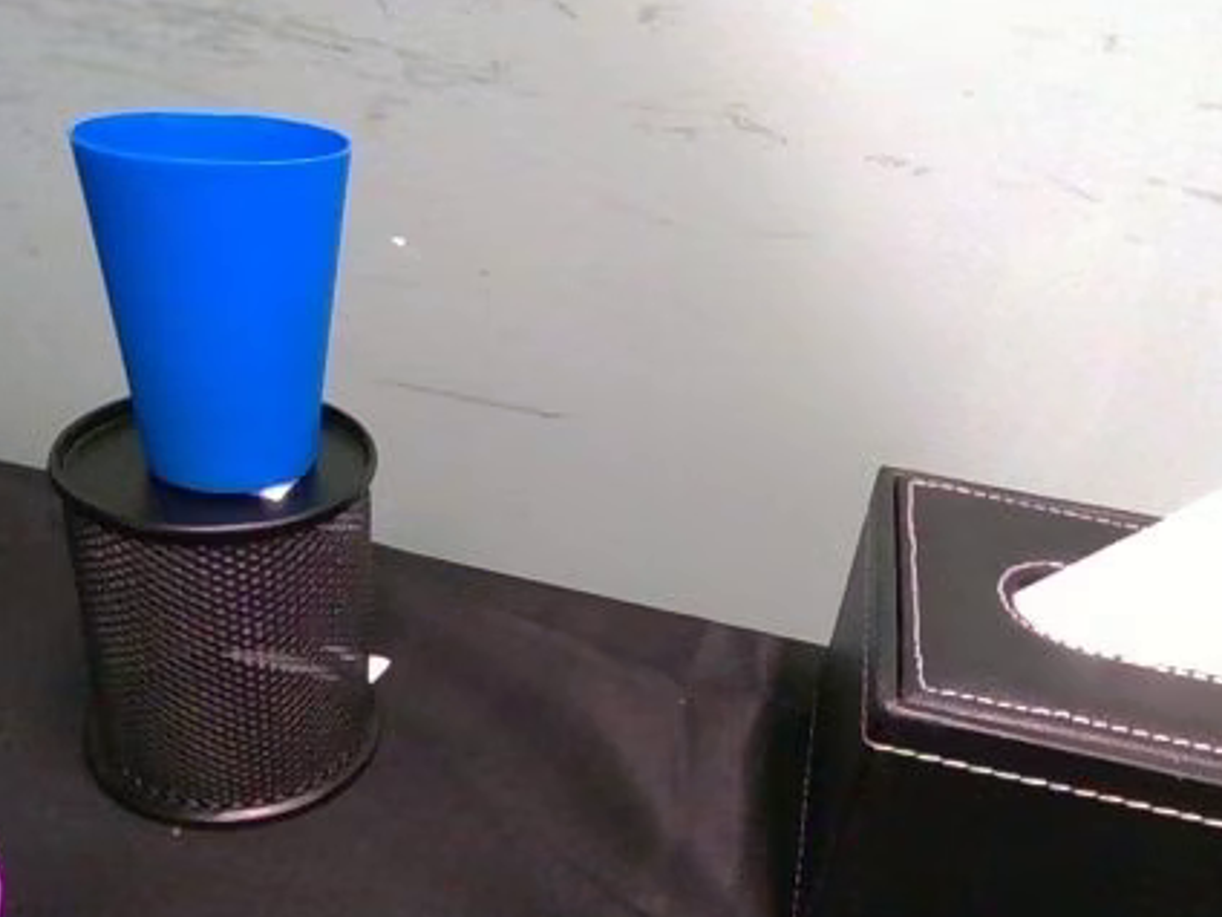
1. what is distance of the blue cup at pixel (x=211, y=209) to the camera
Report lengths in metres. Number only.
0.241
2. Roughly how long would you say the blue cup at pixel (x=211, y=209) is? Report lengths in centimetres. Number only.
9.8
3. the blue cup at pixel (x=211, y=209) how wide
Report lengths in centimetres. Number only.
5.1
